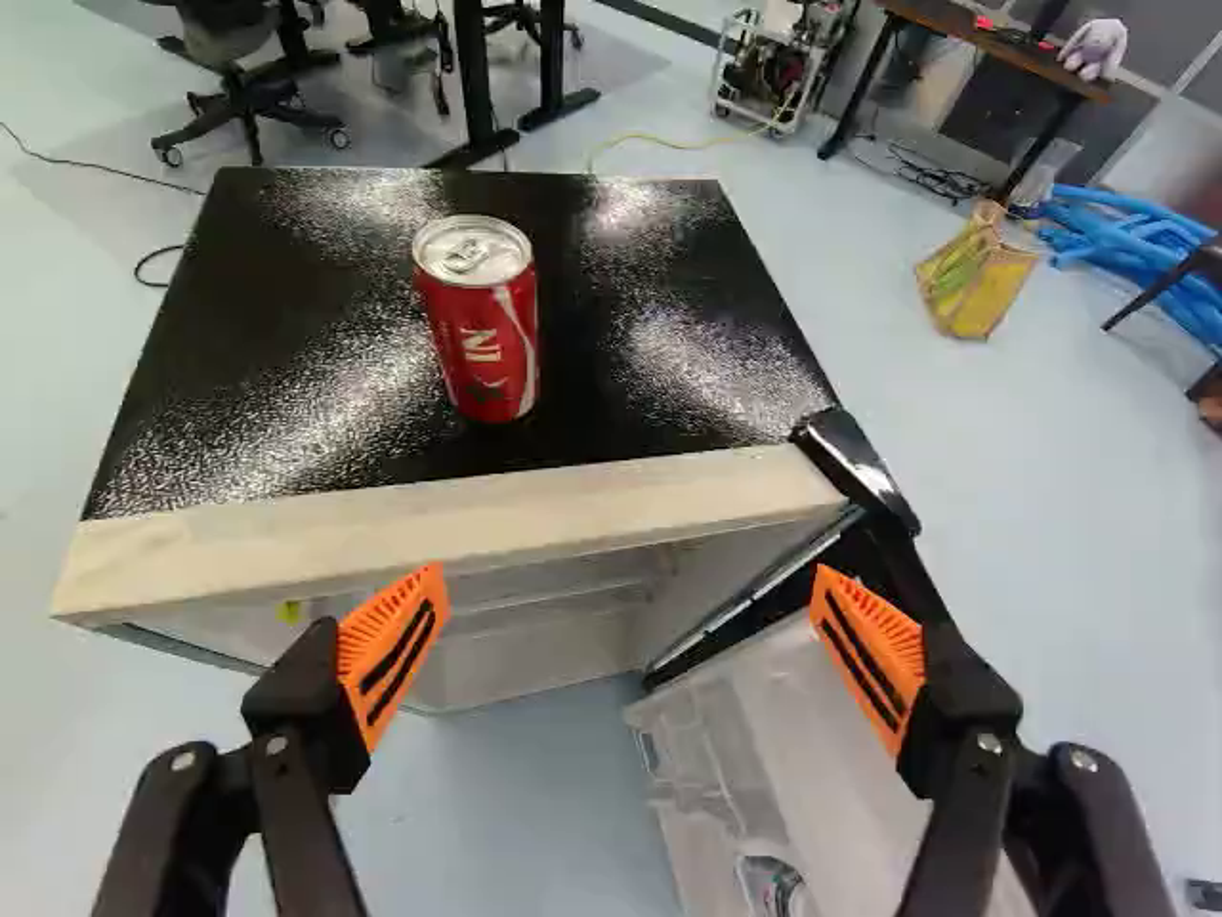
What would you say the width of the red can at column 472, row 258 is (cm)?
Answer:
roughly 5.5cm
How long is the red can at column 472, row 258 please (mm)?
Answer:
roughly 114mm
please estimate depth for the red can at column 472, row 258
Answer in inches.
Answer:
roughly 9.0in
